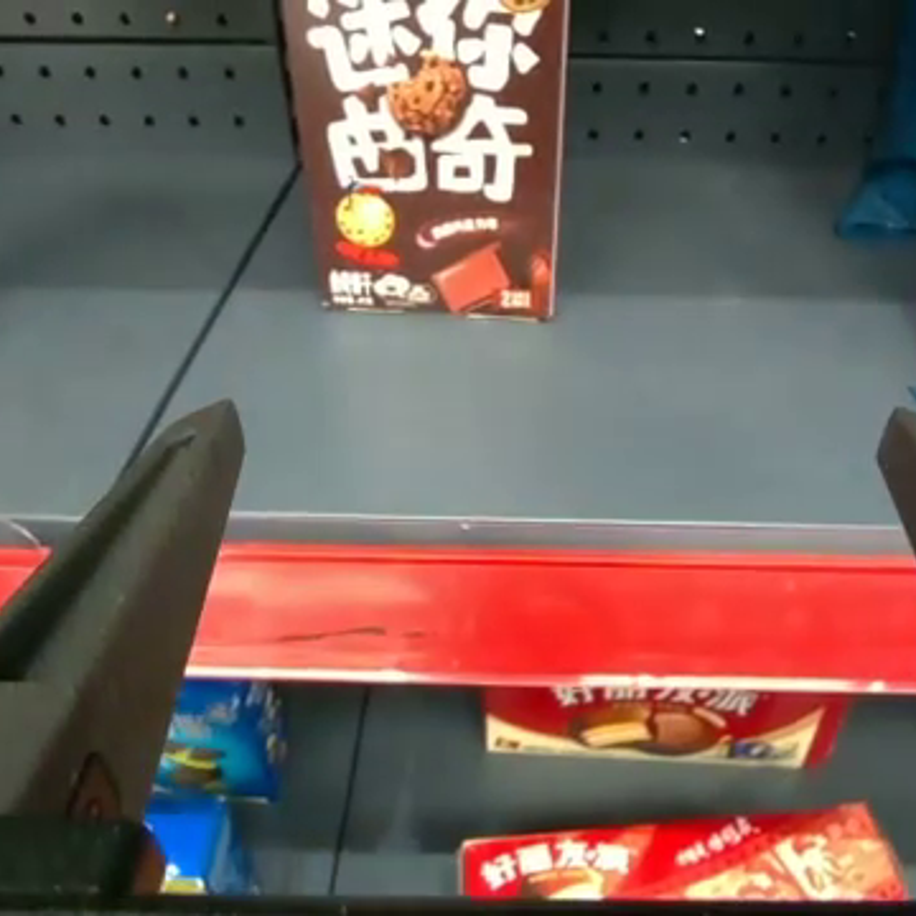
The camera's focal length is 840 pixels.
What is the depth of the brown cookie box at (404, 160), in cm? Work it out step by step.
Physical size: about 8.5 cm
Edges: (304, 160), (558, 160)
Size in pixels = 558 - 304 = 254 px
Depth = focal length * physical size / size in pixels = 840 * 8.5 / 254 = 28.1 cm
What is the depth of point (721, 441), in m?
0.27
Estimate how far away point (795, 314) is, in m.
0.34
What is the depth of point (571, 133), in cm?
45.0
